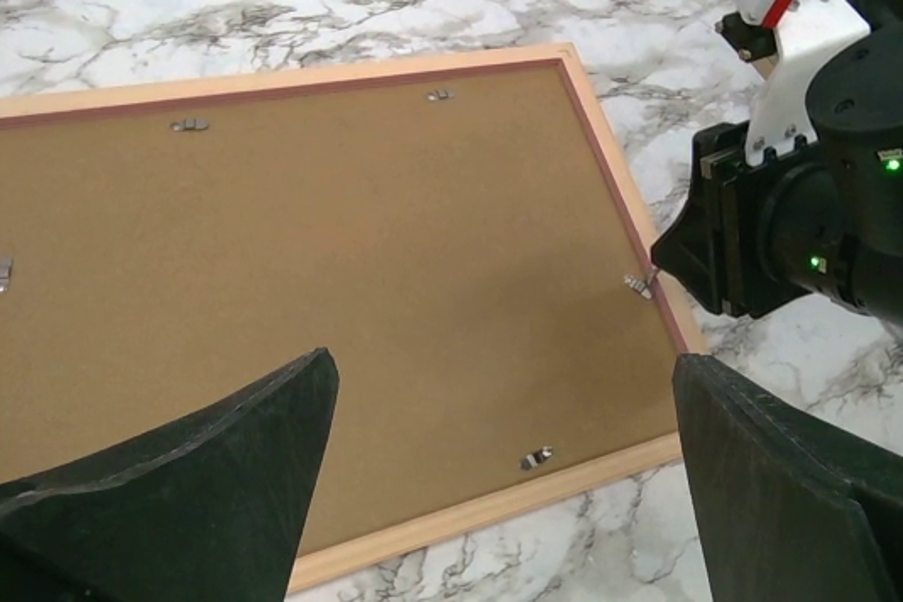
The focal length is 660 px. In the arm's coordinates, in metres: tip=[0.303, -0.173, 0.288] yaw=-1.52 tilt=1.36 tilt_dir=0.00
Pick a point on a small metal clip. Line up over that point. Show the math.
Small metal clip: pixel (0, 273)
Spot straight below the gripper: (416, 525)
Error right in the picture: about -0.249 m
Error up in the picture: about 0.130 m
Picture right, in the arm's axes = (cos(yaw), sin(yaw)) = (cos(-1.52), sin(-1.52)) = (0.051, -0.999)
Picture up, in the arm's axes = (-sin(yaw), cos(yaw)) = (0.999, 0.051)
Move = error right * picture right + error up * picture up = -0.249 * (0.051, -0.999) + 0.130 * (0.999, 0.051) = (0.117, 0.255) m
New position = tip + move = (0.303, -0.173) + (0.117, 0.255) = (0.420, 0.082) m
Length of the move = sqrt(0.117^2 + 0.255^2) = 0.281 m
Lined up already (within 0.02 m)? 0.281 >= 0.02, so no
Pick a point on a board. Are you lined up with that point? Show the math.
Board: pixel (433, 220)
Spot straight below the gripper: (416, 525)
Error right in the picture: about -0.004 m
Error up in the picture: about 0.198 m
Picture right, in the arm's axes = (cos(yaw), sin(yaw)) = (cos(-1.52), sin(-1.52)) = (0.051, -0.999)
Picture up, in the arm's axes = (-sin(yaw), cos(yaw)) = (0.999, 0.051)
Move = error right * picture right + error up * picture up = -0.004 * (0.051, -0.999) + 0.198 * (0.999, 0.051) = (0.198, 0.014) m
New position = tip + move = (0.303, -0.173) + (0.198, 0.014) = (0.501, -0.159) m
Length of the move = sqrt(0.198^2 + 0.014^2) = 0.198 m
Lined up (within 0.02 m)? 0.198 >= 0.02, so no
